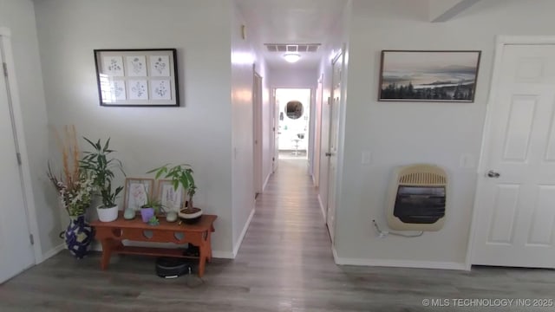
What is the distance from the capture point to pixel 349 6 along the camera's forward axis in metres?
2.36

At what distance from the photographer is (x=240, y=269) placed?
8.13ft

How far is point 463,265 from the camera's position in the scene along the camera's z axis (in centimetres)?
251

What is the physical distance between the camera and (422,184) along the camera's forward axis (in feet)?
7.50

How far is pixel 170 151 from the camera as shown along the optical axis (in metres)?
2.57

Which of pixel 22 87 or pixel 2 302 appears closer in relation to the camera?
pixel 2 302

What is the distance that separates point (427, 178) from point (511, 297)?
3.63 ft

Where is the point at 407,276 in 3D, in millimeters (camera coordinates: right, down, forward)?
(1142, 1066, 2395)

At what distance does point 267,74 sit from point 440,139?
377 centimetres

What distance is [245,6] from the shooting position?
2.62m

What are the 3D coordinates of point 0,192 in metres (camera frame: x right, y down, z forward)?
(-2.29, 0.30, 2.25)

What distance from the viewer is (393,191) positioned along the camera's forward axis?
2328 millimetres

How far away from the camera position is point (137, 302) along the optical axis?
2047mm

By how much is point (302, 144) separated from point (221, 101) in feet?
25.4

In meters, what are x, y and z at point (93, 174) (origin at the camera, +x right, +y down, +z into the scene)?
(-1.70, 0.17, 2.51)

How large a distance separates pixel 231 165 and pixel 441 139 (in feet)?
6.17

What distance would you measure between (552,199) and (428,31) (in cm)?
184

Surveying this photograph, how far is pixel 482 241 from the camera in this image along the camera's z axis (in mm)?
2498

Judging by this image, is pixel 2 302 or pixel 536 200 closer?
pixel 2 302

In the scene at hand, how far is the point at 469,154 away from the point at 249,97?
2.37m
